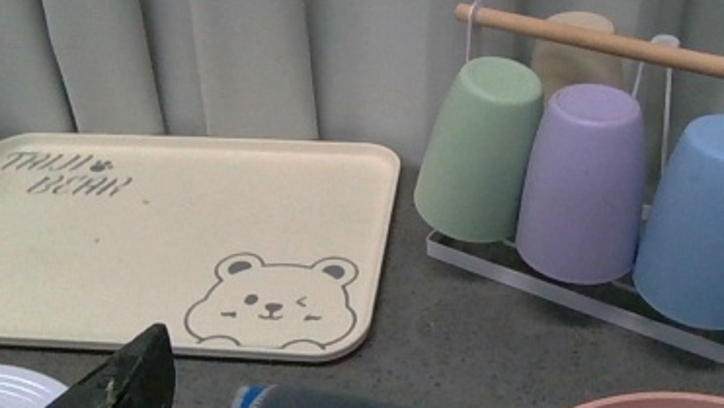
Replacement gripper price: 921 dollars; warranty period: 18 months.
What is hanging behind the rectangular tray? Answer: A grey curtain
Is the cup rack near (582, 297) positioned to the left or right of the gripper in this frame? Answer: Easy: right.
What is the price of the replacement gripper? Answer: The replacement gripper costs 921 dollars.
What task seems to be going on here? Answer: A gripper seems to be working among kitchenware on a tabletop, though the exact task isn't clear.
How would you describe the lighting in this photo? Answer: The lighting is soft and rather dim, with no harsh glare.
